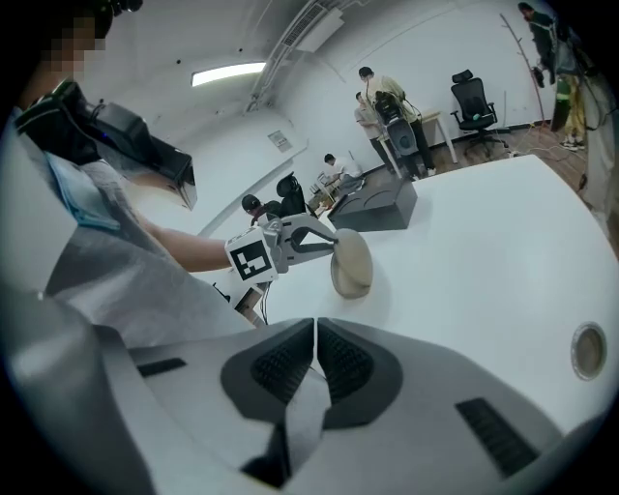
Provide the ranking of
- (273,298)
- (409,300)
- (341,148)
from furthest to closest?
(341,148) > (273,298) > (409,300)

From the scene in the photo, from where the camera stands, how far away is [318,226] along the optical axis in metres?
0.27

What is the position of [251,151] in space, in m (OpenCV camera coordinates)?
(-1.159, -1.807, 2.422)

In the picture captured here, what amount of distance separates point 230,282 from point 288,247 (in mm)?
2410

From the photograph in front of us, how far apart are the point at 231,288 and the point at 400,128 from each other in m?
3.10

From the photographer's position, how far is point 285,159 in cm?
282.6

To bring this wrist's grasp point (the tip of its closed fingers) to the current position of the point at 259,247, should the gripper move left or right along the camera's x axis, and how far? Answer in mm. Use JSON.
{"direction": "left", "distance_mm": 75}

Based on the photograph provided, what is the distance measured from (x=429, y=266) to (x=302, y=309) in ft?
0.93

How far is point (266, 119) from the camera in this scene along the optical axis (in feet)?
8.45

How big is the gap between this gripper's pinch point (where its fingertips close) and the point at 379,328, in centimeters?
17.1

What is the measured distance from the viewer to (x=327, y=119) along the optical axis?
98.04 inches

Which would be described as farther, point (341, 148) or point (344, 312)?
point (341, 148)

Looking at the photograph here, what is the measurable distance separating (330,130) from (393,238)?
3.37 m

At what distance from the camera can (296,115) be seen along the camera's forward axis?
2.70 m

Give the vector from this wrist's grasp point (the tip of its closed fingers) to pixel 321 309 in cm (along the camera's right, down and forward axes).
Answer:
(2.7, 8.7, 19.3)

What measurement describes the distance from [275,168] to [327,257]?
2.87 m

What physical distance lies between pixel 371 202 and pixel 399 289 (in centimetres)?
22.0

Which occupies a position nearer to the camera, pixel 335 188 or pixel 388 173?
pixel 388 173

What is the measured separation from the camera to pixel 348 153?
111.33 inches

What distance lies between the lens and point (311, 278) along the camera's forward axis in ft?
1.30

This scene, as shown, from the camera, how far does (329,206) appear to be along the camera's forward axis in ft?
9.12

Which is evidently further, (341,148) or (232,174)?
(341,148)

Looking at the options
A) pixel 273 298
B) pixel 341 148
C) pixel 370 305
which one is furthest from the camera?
pixel 341 148

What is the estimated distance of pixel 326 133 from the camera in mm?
2738

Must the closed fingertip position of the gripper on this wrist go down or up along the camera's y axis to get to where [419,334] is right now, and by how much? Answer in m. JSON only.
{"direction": "down", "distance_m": 0.071}

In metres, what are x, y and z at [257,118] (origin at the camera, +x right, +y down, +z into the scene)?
(-1.176, -2.739, 2.470)

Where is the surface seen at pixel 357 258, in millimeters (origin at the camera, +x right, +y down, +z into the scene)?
(83, 25, 261)
